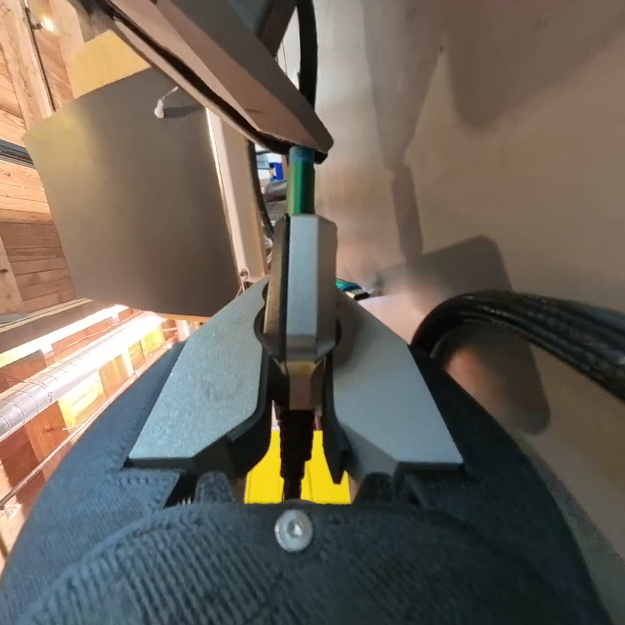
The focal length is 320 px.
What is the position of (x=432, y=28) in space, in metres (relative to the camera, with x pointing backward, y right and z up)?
(-0.083, 0.031, 0.074)

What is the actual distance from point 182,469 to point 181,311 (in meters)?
0.420

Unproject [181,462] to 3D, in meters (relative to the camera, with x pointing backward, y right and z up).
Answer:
(-0.063, -0.026, -0.030)

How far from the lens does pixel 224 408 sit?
74 millimetres

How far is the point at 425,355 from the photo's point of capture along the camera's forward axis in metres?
0.092

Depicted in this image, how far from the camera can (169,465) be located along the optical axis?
0.062 meters

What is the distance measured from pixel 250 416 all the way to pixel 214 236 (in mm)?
336

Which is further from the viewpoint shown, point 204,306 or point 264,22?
point 204,306

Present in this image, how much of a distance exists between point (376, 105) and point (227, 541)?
15.2 cm

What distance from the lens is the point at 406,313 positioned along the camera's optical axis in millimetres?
135

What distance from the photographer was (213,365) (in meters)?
0.085

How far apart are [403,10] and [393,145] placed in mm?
37

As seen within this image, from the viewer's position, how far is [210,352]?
89mm

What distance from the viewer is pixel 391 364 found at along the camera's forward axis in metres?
0.088

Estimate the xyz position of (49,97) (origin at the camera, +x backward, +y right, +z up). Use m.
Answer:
(-3.759, -3.244, 2.649)

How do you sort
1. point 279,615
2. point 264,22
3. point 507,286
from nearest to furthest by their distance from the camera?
point 279,615, point 507,286, point 264,22

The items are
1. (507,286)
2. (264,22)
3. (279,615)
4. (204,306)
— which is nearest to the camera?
(279,615)

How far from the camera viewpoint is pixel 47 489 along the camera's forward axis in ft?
0.186

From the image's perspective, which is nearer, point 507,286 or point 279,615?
point 279,615

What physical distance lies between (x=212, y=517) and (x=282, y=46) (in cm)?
52.3

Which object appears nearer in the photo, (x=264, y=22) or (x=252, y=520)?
(x=252, y=520)

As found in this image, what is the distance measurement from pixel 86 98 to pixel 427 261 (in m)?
0.487

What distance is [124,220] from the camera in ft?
1.435
